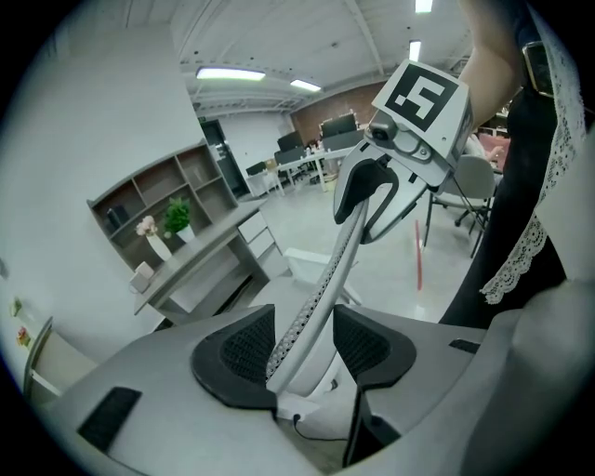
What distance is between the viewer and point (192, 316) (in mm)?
776

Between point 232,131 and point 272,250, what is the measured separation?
427.9cm

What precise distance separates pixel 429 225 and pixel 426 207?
0.407 metres

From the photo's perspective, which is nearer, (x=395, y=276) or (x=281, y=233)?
(x=395, y=276)

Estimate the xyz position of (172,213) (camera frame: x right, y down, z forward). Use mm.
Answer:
(-760, -148, 658)

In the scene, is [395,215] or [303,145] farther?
[303,145]

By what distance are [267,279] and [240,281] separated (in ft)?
0.701

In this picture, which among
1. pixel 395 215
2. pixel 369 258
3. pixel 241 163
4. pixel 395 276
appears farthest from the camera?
pixel 241 163

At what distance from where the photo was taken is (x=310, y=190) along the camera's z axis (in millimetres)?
3288

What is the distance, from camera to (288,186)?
4208 millimetres

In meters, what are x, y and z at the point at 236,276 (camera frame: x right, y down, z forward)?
(-0.512, 0.311, 1.054)

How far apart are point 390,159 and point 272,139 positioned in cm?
553.2

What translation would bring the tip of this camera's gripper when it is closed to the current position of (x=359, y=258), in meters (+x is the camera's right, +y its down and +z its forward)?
(0.509, 0.129, 1.055)

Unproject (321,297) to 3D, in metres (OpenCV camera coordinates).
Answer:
(0.014, 0.040, 0.090)

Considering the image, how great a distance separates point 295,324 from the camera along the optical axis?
0.081 m

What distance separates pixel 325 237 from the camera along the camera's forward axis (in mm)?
1601

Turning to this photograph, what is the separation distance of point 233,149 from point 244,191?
51.79 inches

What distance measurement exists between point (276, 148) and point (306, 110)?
1.899 metres

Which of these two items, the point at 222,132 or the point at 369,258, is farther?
the point at 222,132

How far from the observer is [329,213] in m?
2.048

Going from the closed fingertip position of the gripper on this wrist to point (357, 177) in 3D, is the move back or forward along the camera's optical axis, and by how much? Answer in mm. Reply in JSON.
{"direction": "forward", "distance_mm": 58}

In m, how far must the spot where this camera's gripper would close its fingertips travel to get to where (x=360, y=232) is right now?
0.091

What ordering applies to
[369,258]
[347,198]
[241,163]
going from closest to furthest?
[347,198]
[369,258]
[241,163]

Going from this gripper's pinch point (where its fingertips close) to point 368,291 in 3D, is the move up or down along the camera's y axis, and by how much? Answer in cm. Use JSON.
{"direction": "down", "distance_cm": 32.4}

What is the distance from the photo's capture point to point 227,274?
1.070m

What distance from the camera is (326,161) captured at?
259.4 centimetres

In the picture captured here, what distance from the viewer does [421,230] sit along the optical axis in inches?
44.82
